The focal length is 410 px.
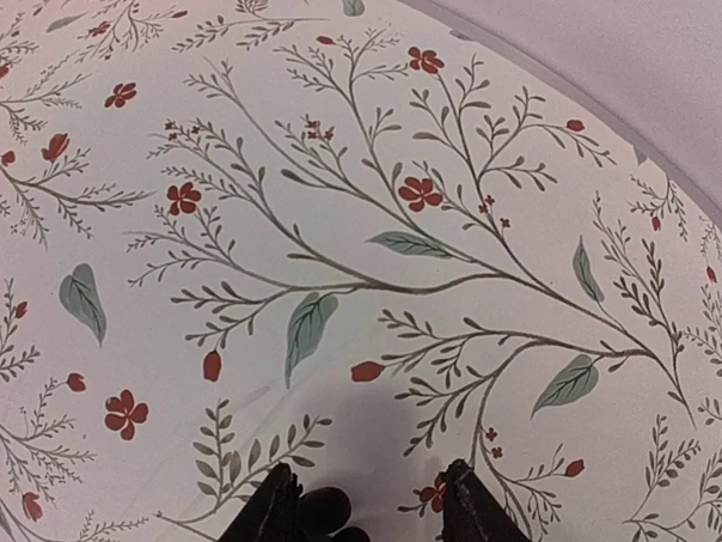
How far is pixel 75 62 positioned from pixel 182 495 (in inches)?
8.58

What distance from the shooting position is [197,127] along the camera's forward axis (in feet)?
0.505

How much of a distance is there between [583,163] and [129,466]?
220 millimetres

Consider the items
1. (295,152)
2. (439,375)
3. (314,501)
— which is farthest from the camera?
(295,152)

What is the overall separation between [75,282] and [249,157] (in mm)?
84

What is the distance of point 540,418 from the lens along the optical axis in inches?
4.97

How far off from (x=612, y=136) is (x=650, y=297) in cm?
8.4

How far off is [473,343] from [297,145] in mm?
99

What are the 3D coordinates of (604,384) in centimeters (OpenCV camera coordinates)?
(9.2, 4.3, 13.1)

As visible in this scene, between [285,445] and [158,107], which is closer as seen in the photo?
[285,445]

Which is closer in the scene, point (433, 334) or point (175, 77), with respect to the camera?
point (433, 334)

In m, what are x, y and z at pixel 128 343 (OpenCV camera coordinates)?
(-0.080, 0.025, 0.124)

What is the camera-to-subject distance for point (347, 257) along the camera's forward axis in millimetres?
140

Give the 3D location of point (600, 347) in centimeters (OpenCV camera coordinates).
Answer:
(9.2, 2.9, 13.6)

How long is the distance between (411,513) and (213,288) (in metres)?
0.099

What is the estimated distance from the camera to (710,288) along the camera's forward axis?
15.0 centimetres

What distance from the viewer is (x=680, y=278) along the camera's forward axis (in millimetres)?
150

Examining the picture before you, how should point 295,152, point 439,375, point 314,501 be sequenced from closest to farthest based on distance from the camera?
point 314,501 < point 439,375 < point 295,152

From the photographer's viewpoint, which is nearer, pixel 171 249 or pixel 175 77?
pixel 171 249

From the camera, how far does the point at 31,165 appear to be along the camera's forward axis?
0.143 meters

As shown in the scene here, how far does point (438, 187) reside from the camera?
152 mm

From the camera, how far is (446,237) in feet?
0.477

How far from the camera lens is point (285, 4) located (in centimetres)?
18.5
